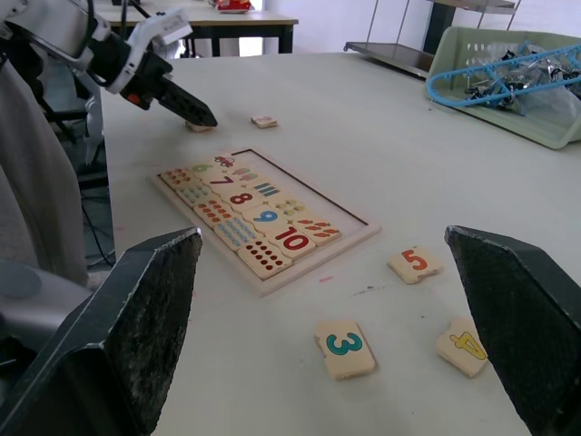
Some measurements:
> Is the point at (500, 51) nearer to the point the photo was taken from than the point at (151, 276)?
nope
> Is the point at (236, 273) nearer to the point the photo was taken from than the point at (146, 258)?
nope
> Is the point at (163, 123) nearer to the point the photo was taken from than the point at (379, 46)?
yep
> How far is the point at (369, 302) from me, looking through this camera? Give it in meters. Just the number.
0.240
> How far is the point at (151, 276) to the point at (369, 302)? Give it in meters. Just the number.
0.194
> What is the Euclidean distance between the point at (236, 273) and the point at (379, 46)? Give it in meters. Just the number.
0.832
